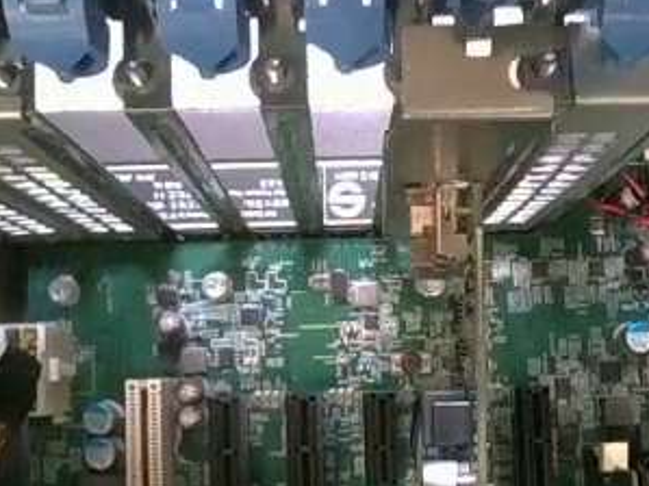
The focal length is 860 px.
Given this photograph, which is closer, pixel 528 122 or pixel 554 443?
pixel 528 122

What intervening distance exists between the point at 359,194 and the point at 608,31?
82 mm

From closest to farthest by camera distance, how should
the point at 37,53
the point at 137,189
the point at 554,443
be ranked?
the point at 37,53 → the point at 137,189 → the point at 554,443

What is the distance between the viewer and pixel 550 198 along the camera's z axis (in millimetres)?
195

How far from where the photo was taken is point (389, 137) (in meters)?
0.149

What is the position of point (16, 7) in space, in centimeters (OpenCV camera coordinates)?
(-4.1, -3.1, 11.9)

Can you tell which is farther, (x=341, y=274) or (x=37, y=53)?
(x=341, y=274)

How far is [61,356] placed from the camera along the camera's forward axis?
0.224m

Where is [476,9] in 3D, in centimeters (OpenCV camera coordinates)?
(2.3, -3.4, 13.0)

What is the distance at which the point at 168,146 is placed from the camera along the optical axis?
15.3 cm

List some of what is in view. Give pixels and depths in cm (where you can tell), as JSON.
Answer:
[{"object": "metal end bracket", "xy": [439, 215]}, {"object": "green motherboard", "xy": [270, 343], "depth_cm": 23.3}]

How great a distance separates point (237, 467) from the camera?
22.4cm

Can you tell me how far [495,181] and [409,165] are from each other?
0.074 ft

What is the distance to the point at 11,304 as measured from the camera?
0.238 metres

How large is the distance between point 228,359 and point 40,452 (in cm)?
5.6

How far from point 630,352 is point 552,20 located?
128 millimetres

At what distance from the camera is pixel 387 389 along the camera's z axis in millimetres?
229

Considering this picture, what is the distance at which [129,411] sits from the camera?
0.716 ft
